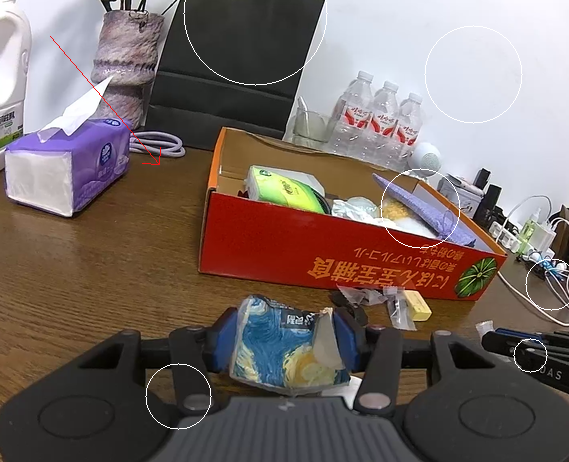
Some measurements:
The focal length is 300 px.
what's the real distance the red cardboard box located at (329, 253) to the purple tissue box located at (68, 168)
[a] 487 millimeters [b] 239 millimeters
b
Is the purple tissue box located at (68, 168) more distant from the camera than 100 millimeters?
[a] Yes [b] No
a
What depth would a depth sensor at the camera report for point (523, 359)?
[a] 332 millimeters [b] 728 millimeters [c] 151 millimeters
c
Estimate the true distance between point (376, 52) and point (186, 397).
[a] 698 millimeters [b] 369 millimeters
a
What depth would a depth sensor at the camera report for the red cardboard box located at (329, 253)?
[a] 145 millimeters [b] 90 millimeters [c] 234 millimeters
c
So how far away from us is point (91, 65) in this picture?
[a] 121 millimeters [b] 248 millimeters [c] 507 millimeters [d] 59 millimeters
c
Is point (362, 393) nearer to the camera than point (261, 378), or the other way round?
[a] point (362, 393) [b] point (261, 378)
a
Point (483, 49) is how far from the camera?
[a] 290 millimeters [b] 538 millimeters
b
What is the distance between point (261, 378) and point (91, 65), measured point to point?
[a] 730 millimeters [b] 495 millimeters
a
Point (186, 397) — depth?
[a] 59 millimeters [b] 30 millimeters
a
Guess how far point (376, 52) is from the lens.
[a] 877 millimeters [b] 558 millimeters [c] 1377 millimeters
b
